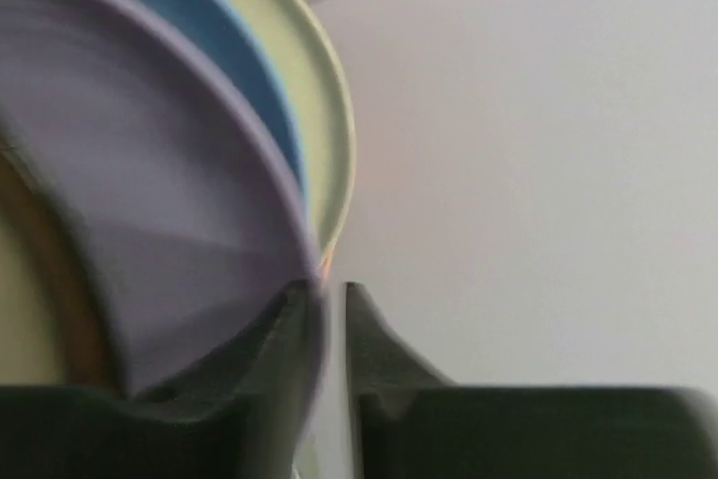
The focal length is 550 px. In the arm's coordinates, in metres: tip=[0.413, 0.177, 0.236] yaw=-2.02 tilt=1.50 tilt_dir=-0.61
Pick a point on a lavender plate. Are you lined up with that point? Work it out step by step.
Lavender plate: at (152, 203)
Spot straight below the gripper: (122, 331)
Error right in the picture ≈ -0.016 m (as if seen from straight overhead; perspective puts the point's pixel right of the landing spot)
Error up in the picture ≈ 0.035 m
Picture right, in the arm's axes = (cos(yaw), sin(yaw)) = (cos(-2.02), sin(-2.02)) = (-0.434, -0.901)
Picture up, in the arm's axes = (-sin(yaw), cos(yaw)) = (0.901, -0.434)
Move = error right × picture right + error up × picture up = -0.016 × (-0.434, -0.901) + 0.035 × (0.901, -0.434) = (0.038, -0.001) m
New position = tip + move = (0.413, 0.177) + (0.038, -0.001) = (0.451, 0.176) m
Distance to move = √(0.038² + (-0.001)²) = 0.038 m
Lined up (within 0.02 m)? 0.038 ≥ 0.02, so no
